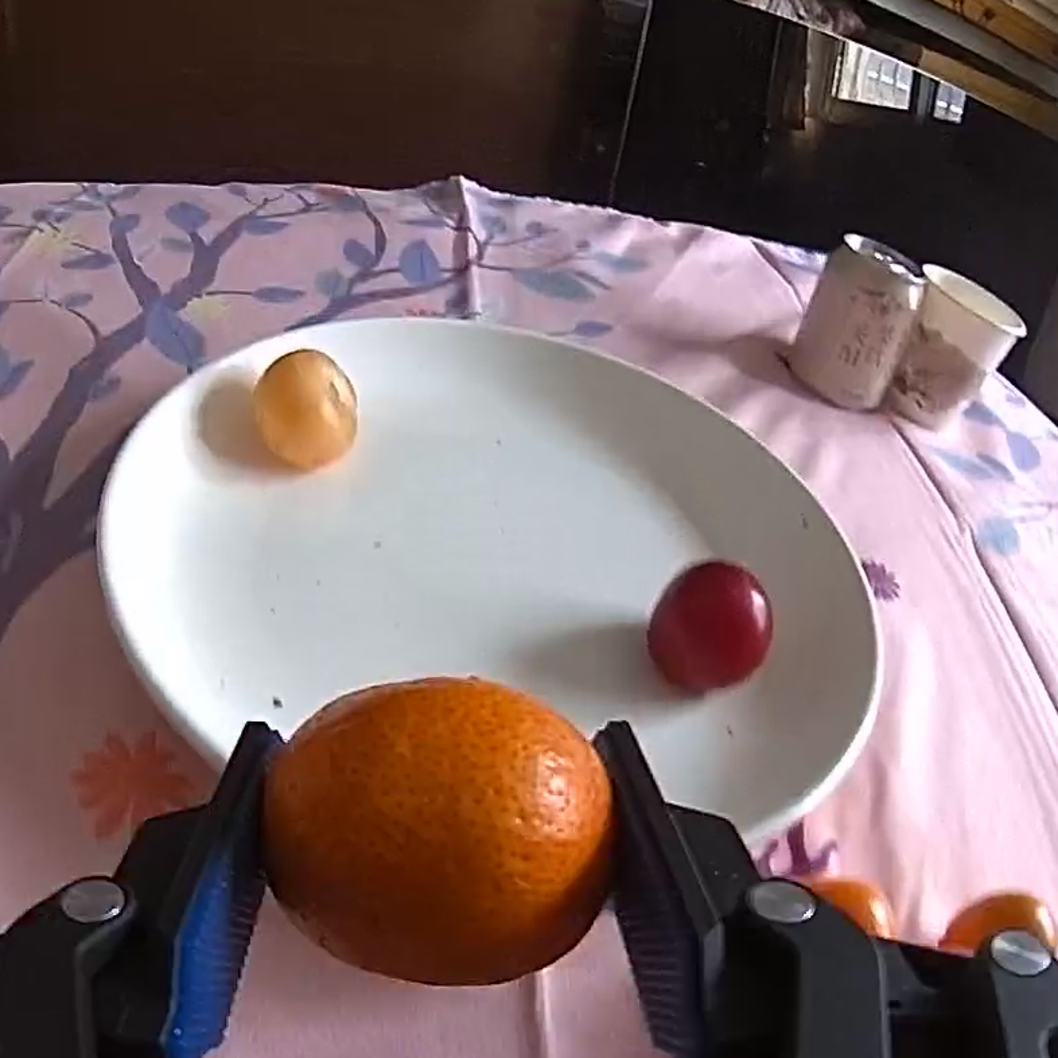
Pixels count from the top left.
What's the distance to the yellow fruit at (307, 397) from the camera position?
About 28 cm
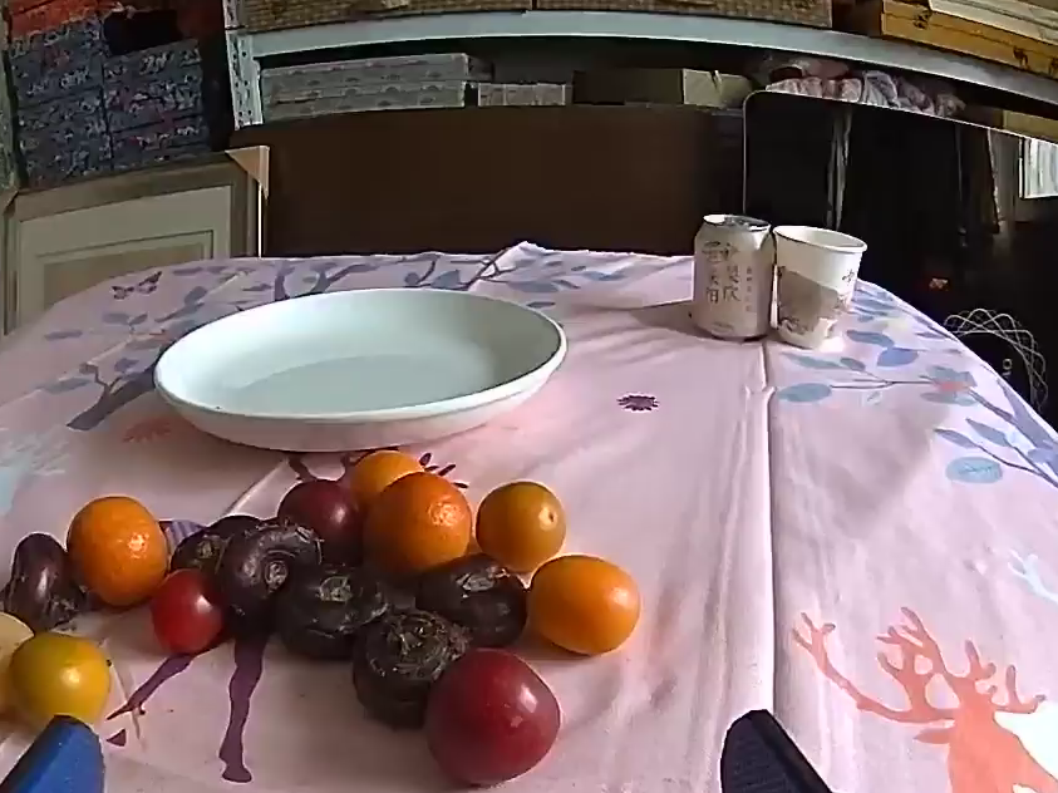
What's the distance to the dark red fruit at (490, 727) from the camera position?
About 21 cm
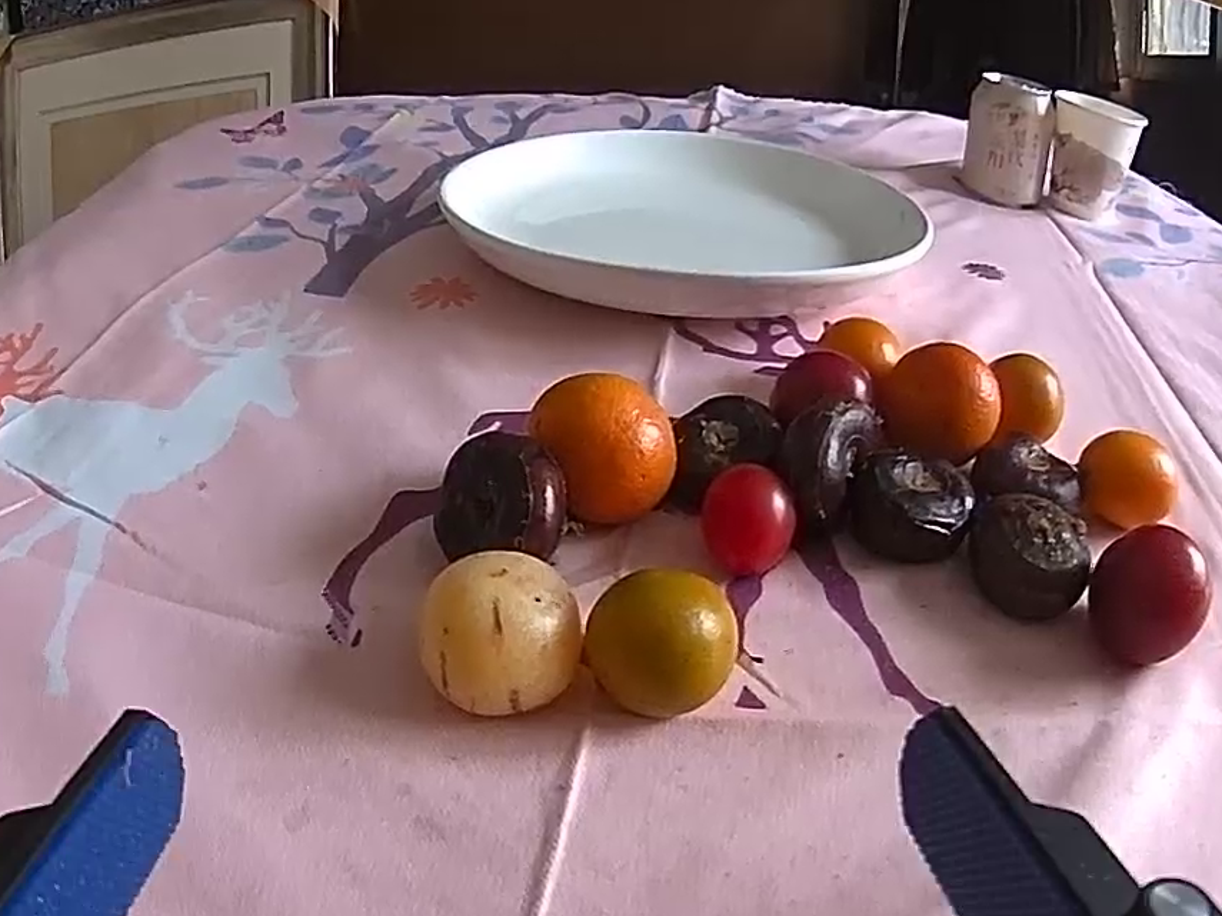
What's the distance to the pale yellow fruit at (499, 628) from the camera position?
About 20 cm
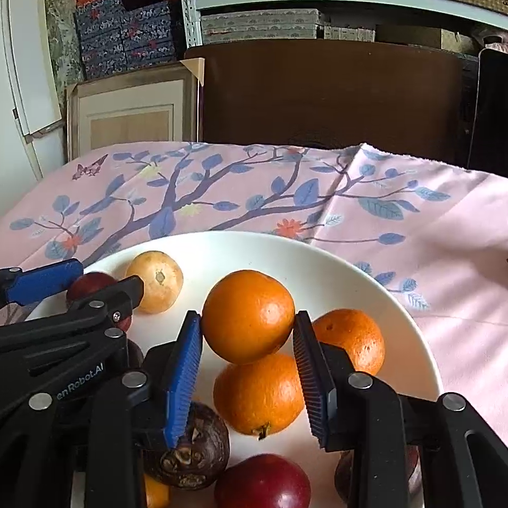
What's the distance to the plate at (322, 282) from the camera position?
About 21 cm
